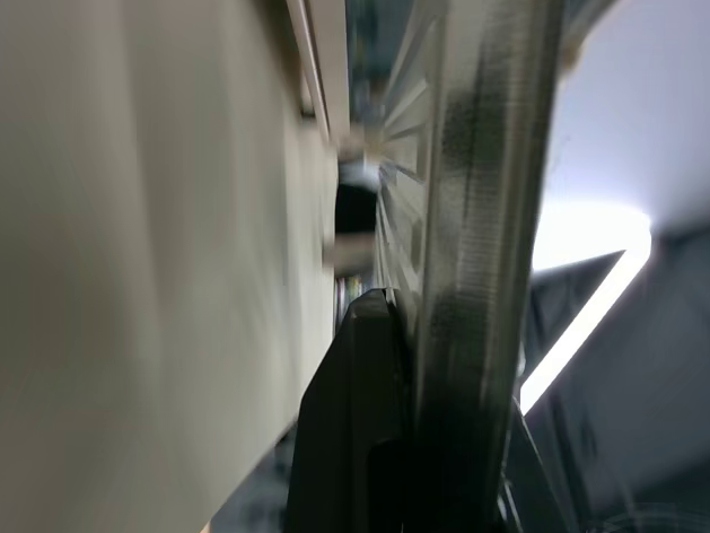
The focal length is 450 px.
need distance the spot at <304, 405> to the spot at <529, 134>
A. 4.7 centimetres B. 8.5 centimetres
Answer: A. 4.7 centimetres
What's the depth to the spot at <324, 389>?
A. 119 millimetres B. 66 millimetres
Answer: B. 66 millimetres
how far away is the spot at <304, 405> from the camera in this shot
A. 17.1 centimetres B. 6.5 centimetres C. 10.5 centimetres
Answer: B. 6.5 centimetres
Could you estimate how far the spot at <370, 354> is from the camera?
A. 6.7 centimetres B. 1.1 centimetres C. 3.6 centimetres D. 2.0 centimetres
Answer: A. 6.7 centimetres
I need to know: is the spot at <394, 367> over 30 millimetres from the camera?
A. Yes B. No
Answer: A. Yes
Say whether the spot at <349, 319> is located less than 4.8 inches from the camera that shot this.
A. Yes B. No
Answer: A. Yes
